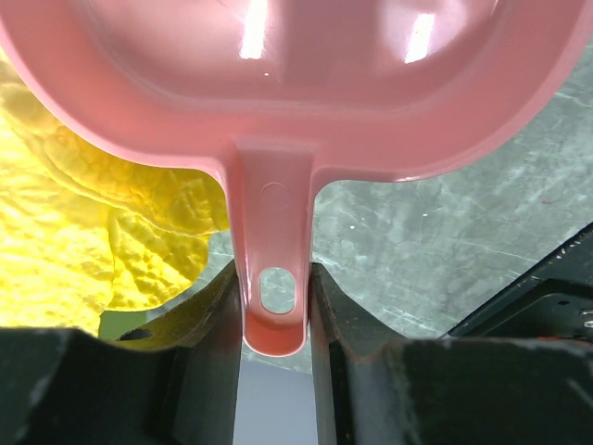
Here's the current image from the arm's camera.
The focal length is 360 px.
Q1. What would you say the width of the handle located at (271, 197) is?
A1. About 2.5 centimetres.

